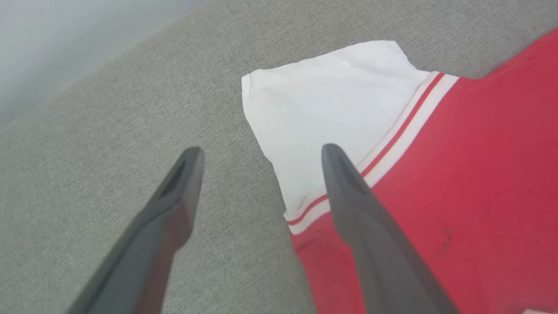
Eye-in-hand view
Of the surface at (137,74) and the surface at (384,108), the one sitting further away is the surface at (137,74).
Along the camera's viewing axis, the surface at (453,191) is 21.3cm out.
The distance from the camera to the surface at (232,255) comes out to 21.8cm.
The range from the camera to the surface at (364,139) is 22.7cm.
